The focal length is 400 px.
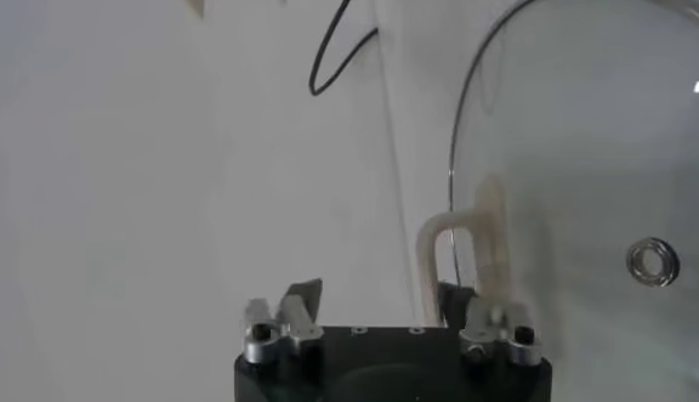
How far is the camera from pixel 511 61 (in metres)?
0.239

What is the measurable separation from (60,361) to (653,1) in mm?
727

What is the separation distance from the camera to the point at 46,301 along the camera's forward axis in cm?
56.1

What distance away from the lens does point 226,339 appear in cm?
57.9

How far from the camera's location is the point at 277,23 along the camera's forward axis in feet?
1.913

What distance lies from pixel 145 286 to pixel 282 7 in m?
0.446

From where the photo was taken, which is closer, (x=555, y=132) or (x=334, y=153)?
(x=555, y=132)

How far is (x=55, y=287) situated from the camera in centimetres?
56.1

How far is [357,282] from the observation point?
1.933 feet

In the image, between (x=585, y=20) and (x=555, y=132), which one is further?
(x=555, y=132)

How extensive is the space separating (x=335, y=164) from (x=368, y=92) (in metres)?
0.117

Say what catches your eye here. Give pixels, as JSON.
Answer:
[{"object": "cream handle", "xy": [456, 255]}]

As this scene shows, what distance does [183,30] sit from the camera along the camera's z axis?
0.571 m

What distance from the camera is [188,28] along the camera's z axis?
22.49 inches

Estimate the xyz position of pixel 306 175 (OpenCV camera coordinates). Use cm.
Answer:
(-6.2, -3.7, 58.5)

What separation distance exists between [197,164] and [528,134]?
1.543ft

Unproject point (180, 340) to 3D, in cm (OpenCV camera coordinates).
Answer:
(-24.1, 19.8, 57.5)

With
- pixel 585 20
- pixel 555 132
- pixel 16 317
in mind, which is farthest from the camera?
pixel 16 317
